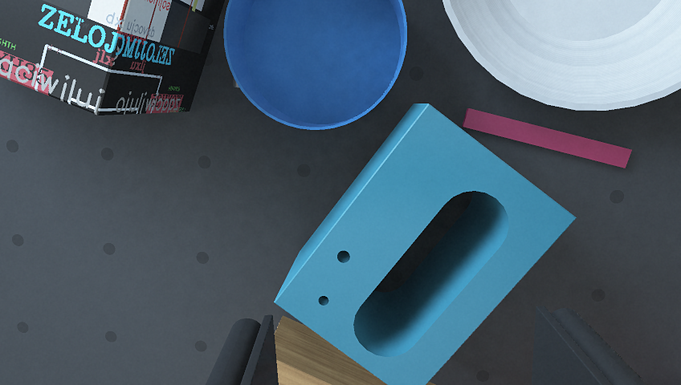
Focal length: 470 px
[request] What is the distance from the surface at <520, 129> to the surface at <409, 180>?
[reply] 89 mm
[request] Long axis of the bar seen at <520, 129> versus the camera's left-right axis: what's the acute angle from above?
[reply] 14°
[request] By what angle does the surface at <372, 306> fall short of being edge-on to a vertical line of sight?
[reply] 0°
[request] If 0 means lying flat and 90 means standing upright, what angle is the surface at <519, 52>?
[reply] 35°
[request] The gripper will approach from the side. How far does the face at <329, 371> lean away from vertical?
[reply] 0°
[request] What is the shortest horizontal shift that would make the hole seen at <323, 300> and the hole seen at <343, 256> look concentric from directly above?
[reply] 20 mm
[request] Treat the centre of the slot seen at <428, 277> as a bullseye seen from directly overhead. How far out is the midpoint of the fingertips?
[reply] 22 mm
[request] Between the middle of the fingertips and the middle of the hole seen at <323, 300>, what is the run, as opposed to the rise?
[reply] 38 mm
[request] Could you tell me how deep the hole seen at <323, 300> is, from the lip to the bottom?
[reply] 7 mm
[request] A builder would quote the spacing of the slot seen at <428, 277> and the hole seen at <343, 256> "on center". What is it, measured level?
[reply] 35 mm
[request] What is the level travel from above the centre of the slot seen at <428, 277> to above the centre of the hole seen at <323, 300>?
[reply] 43 mm
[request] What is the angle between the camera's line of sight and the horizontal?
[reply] 79°
